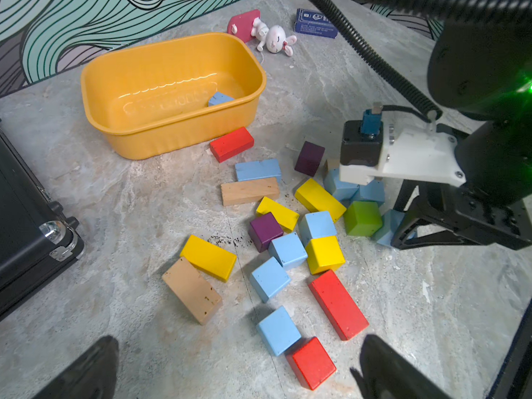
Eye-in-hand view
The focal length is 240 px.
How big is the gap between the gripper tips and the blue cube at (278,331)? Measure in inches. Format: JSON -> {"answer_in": 5.8}
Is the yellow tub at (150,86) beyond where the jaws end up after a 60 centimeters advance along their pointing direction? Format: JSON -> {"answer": false}
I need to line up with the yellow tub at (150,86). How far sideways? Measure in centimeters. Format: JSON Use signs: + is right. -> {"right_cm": -15.0}
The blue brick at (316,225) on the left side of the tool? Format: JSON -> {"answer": false}
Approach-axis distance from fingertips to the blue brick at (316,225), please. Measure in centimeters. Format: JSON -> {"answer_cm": 17.6}
